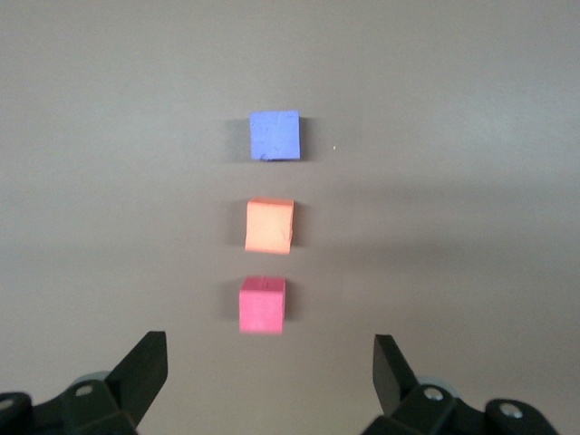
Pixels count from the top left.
Q: Estimate the camera's range to the spot at [430, 314]. Report lengths in centimetres. A rough figure will do.
A: 54 cm.
Q: What distance is the spot at [389, 236] from the camera at? Report lengths in centimetres. A rough figure will do.
A: 52 cm.
Q: what is distance of the spot at [195, 371] to the camera
Report lengths in centimetres. A rough figure will do.
A: 57 cm.
Q: Depth of the spot at [82, 15] from the viewer? Report lengths in centimetres. A rough figure will do.
A: 48 cm.
Q: Quick one: depth of the spot at [337, 379]? Report lengths in centimetres. A rough figure will do.
A: 57 cm.
Q: Give me the range from the camera to the spot at [561, 167]. Report lengths in centimetres. A rough figure will do.
A: 49 cm.
Q: How far off is the spot at [430, 314] from the spot at [389, 236]? Report lengths in centimetres. A rough figure will do.
A: 14 cm.
Q: What distance separates the spot at [561, 167] from the spot at [337, 379]? Report lengths in centimetres. A rough figure will do.
A: 46 cm.
